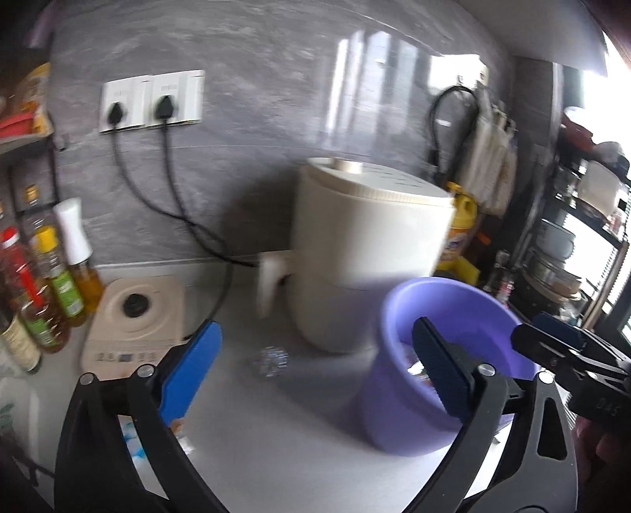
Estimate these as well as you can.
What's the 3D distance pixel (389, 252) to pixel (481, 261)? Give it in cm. 56 cm.
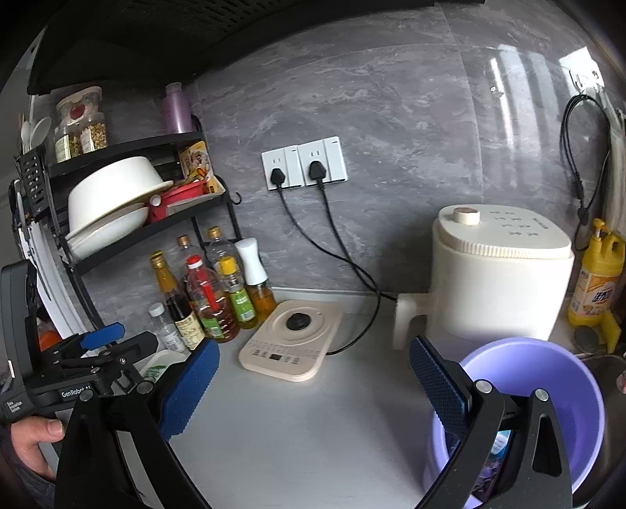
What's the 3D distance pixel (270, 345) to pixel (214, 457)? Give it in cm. 26 cm.
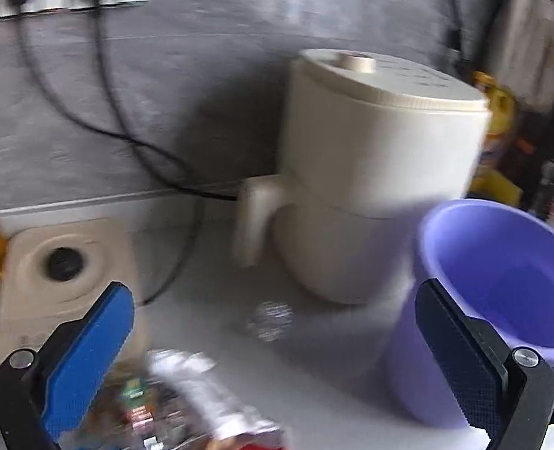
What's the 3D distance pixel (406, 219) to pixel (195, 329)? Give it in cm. 25 cm.
